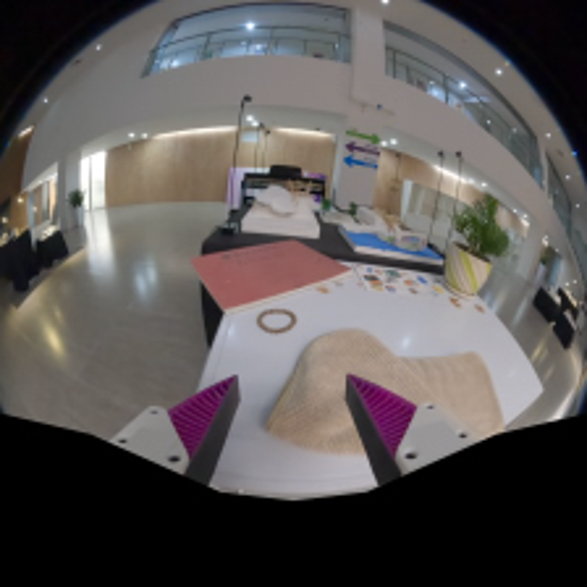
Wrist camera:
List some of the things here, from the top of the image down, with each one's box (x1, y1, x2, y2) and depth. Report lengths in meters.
1. white pillow: [257, 186, 296, 215], 0.987 m
2. potted green plant: [445, 194, 508, 296], 0.543 m
3. blue folder: [346, 231, 443, 259], 0.929 m
4. red folder: [191, 241, 351, 314], 0.523 m
5. beige knit hat: [267, 330, 503, 453], 0.236 m

